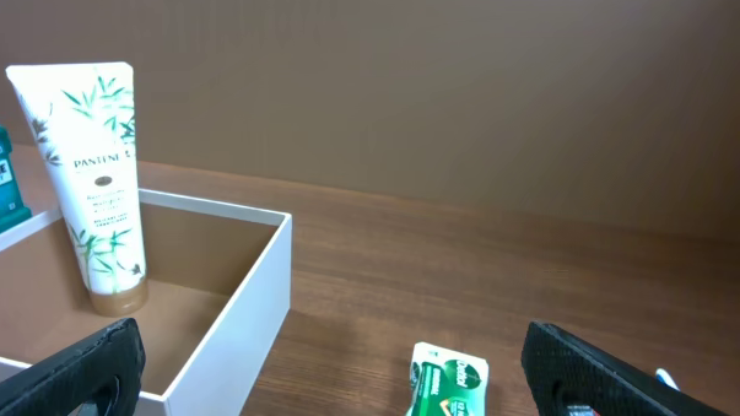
by how far is the white Pantene tube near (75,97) above or below the gripper axis in the wrist cam image
[mm] Format: JSON Positive means up.
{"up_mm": 17}

How distant is the box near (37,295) from the gripper fingertips? [mm] Format: JSON
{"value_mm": 323}

what sideways move puts the gripper in line with the white Pantene tube? [mm] Format: JSON Use signs: + is right.
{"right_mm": -192}

Tell me the distance from the camera to the white Pantene tube. [mm] Format: JSON
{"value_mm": 280}

